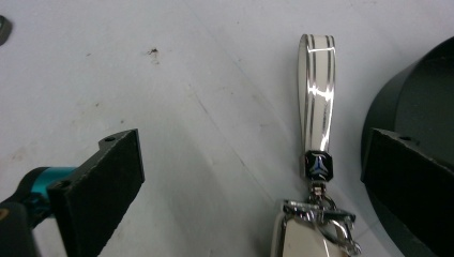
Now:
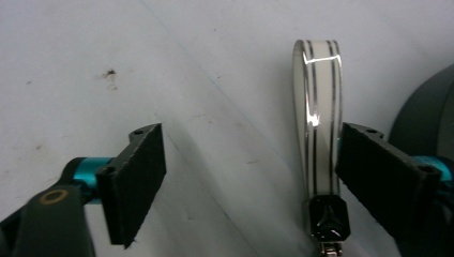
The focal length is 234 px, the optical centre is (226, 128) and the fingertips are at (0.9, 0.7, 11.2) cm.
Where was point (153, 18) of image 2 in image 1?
[189, 10]
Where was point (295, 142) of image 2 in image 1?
[296, 112]
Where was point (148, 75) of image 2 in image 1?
[184, 54]
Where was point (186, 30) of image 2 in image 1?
[215, 21]
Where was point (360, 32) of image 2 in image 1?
[352, 32]
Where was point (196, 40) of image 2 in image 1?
[223, 29]
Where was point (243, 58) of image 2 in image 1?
[259, 46]
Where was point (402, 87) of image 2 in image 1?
[381, 77]
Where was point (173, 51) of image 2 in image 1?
[204, 37]
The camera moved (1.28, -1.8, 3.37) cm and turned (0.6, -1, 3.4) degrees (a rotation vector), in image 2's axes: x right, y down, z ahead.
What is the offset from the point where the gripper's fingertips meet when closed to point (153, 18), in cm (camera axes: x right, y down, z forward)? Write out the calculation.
In image 1: (189, 10)
Lens distortion: small
With the camera's turn undone = (189, 10) rotated by (-0.6, 1, -3.4) degrees = (187, 16)
Parallax in x = 187 - 153 = 34 px
Pixels from centre = 187 - 226 = -39 px
Depth = (focal length · move right - pixels from centre · move ahead) / parallax = (234 · 1.28 - (-39) · 3.37) / 34 = (299.52 - (-131.43)) / 34 = 430.95 / 34 = 12.7 cm
Right of the camera = (x - centre x) · depth / focal length = (153 - 226) · 12.7 / 234 = -4.0 cm
Down from the camera = (y - centre y) · depth / focal length = (18 - 128) · 12.7 / 234 = -6.0 cm
From the fingertips = (right, down, depth) - fingertips = (-4.0, -6.0, 12.7) - (0.9, 0.7, 11.2) = (-4.9, -6.7, 1.5) cm
Would the fingertips close on that exact spot? no
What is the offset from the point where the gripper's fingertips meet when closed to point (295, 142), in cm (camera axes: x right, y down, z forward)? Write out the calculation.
In image 1: (296, 112)
Lens distortion: small
With the camera's turn undone = (296, 112) rotated by (-0.6, 1, -3.4) degrees = (299, 110)
Parallax in y = 110 - 142 = -32 px
Pixels from centre = 110 - 128 = -18 px
Depth = (focal length · move down - pixels from centre · move ahead) / parallax = (234 · (-1.8) - (-18) · 3.37) / (-32) = (-421.2 - (-60.66)) / (-32) = -360.54 / (-32) = 11.3 cm
Right of the camera = (x - centre x) · depth / focal length = (295 - 226) · 11.3 / 234 = 3.3 cm
Down from the camera = (y - centre y) · depth / focal length = (142 - 128) · 11.3 / 234 = 0.7 cm
From the fingertips = (right, down, depth) - fingertips = (3.3, 0.7, 11.3) - (0.9, 0.7, 11.2) = (2.4, 0.0, 0.1) cm
Would the fingertips close on that exact spot? maybe
